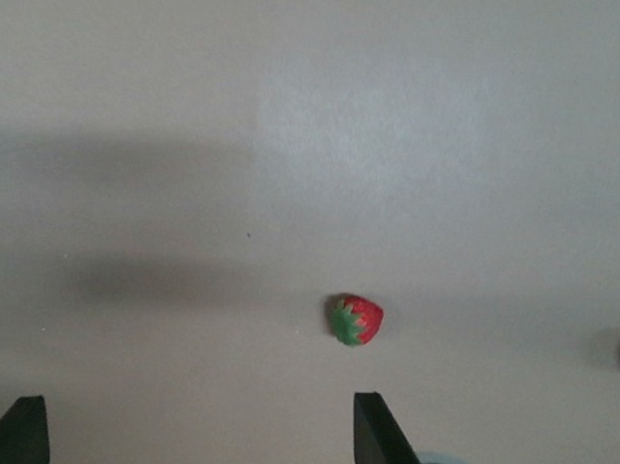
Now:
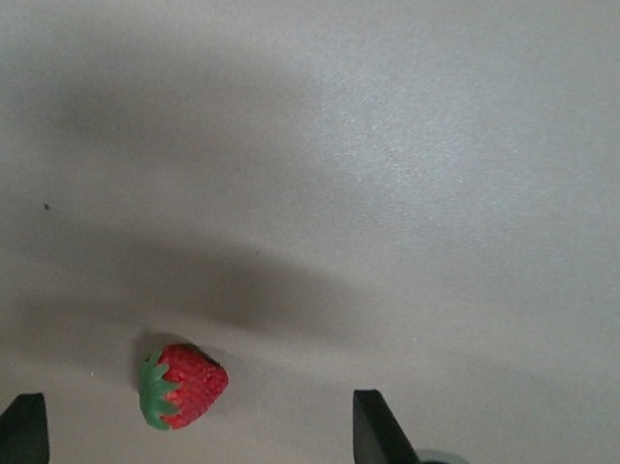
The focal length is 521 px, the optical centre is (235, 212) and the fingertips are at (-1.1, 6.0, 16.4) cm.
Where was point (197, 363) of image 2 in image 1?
[366, 301]
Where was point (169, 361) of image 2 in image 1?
[352, 303]
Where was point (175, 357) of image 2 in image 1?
[353, 300]
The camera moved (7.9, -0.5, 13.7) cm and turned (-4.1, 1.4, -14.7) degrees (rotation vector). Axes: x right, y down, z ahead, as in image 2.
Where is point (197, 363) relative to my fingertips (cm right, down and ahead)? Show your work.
In image 1: (366, 301)
Lens distortion: small
With the camera's turn undone = (366, 301) rotated by (4.1, -1.4, 14.7) degrees = (330, 291)
Disparity in x = 330 - 197 = 133 px
Pixels from centre = 330 - 235 = 95 px
Depth = (focal length × move right - pixels from centre × move ahead) / disparity = (521 × 7.9 - 95 × 13.7) / 133 = (4115.9 - 1301.5) / 133 = 2814.4 / 133 = 21.2 cm
Right of the camera = (x - centre x) × depth / focal length = (197 - 235) × 21.2 / 521 = -1.5 cm
Down from the camera = (y - centre y) × depth / focal length = (363 - 212) × 21.2 / 521 = 6.1 cm
From the fingertips = (right, down, depth) - fingertips = (-1.5, 6.1, 21.2) - (-1.1, 6.0, 16.4) = (-0.4, 0.1, 4.8) cm
Between the fingers? no
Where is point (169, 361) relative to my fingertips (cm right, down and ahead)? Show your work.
In image 1: (352, 303)
Lens distortion: small
With the camera's turn undone = (352, 303) rotated by (4.1, -1.4, 14.7) degrees = (316, 290)
Disparity in x = 316 - 169 = 147 px
Pixels from centre = 316 - 235 = 81 px
Depth = (focal length × move right - pixels from centre × move ahead) / disparity = (521 × 7.9 - 81 × 13.7) / 147 = (4115.9 - 1109.7) / 147 = 3006.2 / 147 = 20.5 cm
Right of the camera = (x - centre x) × depth / focal length = (169 - 235) × 20.5 / 521 = -2.6 cm
Down from the camera = (y - centre y) × depth / focal length = (361 - 212) × 20.5 / 521 = 5.9 cm
From the fingertips = (right, down, depth) - fingertips = (-2.6, 5.9, 20.5) - (-1.1, 6.0, 16.4) = (-1.5, -0.1, 4.1) cm
Between the fingers? no
